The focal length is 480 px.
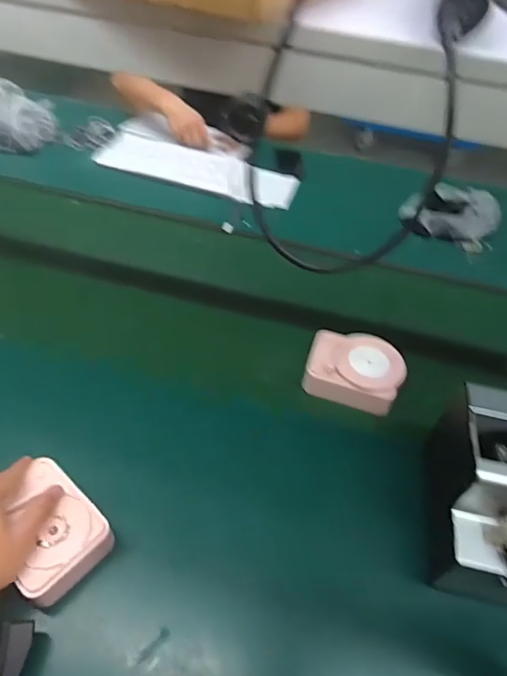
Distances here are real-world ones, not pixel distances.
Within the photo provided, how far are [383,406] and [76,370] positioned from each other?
46.6 centimetres

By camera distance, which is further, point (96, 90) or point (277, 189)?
point (96, 90)

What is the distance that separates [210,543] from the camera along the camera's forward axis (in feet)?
2.431

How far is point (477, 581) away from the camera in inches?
21.05

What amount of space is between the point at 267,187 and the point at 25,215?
519 mm

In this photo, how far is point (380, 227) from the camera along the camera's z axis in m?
1.080

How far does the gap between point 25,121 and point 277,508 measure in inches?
38.22

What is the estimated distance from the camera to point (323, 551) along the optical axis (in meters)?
0.679

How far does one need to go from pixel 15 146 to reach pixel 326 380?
0.862 meters

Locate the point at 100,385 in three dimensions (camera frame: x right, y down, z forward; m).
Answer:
(-0.242, 0.075, 0.752)

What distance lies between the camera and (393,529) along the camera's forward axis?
2.008 feet

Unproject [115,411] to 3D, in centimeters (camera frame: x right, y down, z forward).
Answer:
(-21.9, 11.6, 75.7)

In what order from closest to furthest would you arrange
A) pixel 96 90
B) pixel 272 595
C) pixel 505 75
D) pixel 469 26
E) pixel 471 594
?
pixel 469 26 < pixel 505 75 < pixel 471 594 < pixel 272 595 < pixel 96 90

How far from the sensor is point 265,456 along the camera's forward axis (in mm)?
728

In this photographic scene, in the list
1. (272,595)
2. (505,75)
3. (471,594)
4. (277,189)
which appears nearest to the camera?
(505,75)

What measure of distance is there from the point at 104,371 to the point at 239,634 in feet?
1.454

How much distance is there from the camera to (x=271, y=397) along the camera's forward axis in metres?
0.722

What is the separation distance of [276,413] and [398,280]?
1.021 feet

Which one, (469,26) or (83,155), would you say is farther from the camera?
(83,155)

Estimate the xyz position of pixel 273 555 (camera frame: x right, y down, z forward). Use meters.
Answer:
(0.031, 0.326, 0.713)

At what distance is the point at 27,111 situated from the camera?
1.070 m

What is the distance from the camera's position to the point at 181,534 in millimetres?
746
